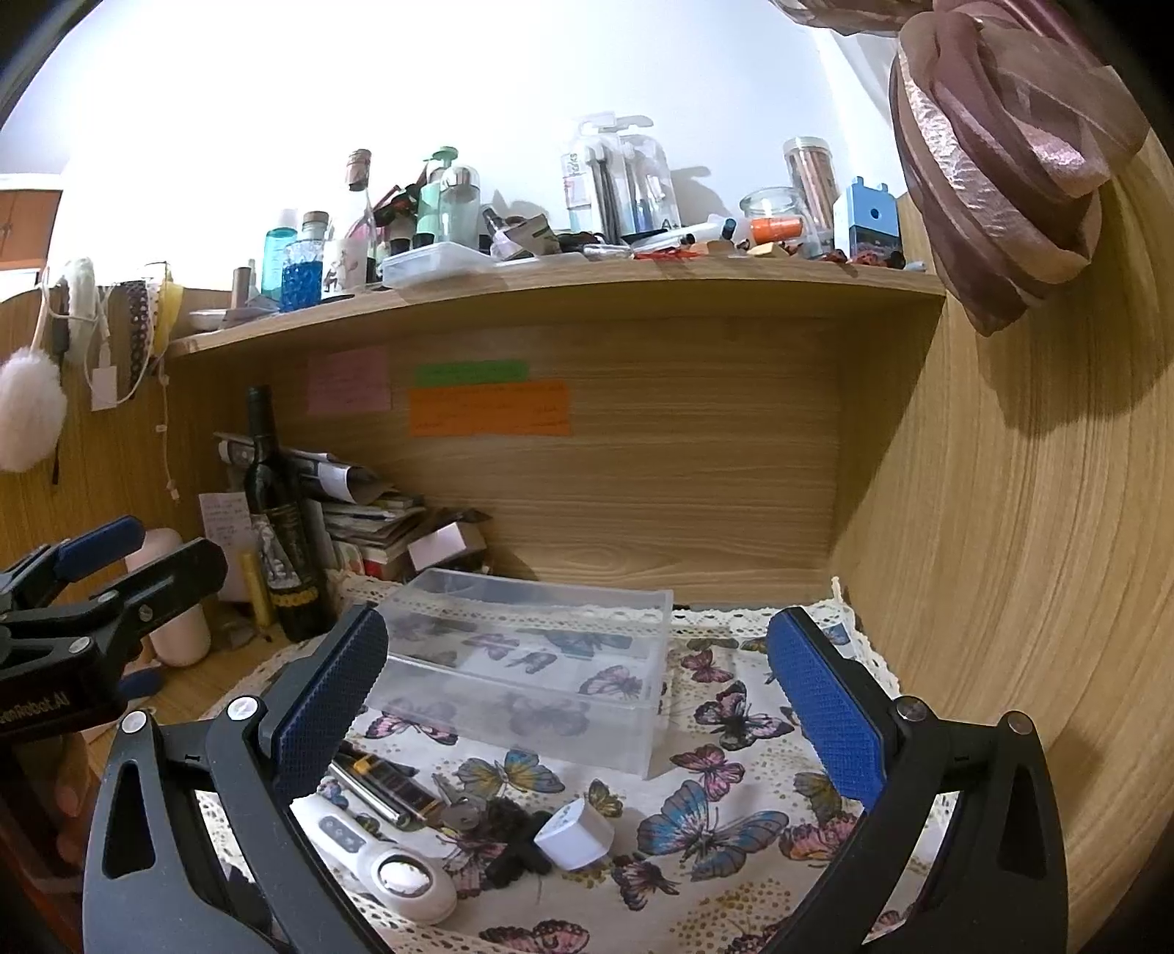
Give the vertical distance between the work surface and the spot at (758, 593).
0 inches

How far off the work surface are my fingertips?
8 inches

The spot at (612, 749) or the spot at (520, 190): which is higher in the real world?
the spot at (520, 190)

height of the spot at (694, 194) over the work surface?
19 inches

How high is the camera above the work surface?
11 inches

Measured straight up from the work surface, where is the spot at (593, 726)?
2 inches

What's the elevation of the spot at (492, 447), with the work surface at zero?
7 inches

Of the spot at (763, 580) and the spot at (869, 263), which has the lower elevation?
the spot at (763, 580)

